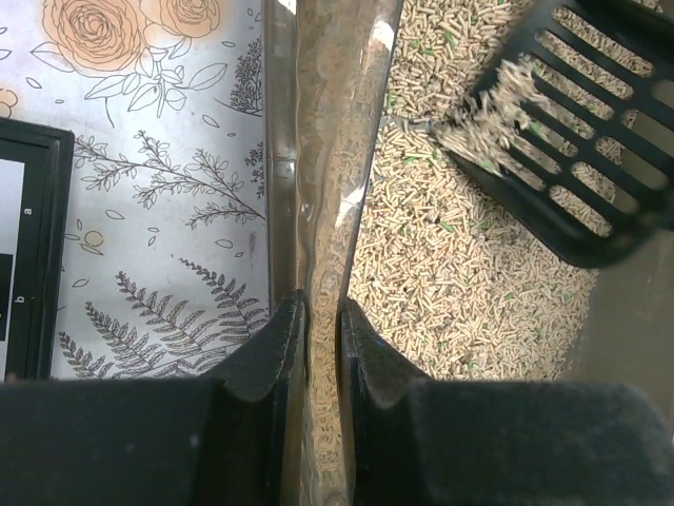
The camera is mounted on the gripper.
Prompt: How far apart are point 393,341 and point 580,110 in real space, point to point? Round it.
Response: 16 cm

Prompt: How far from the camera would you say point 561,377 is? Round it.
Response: 30 cm

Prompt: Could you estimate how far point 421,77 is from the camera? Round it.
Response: 22 cm

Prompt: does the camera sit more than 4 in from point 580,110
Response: yes

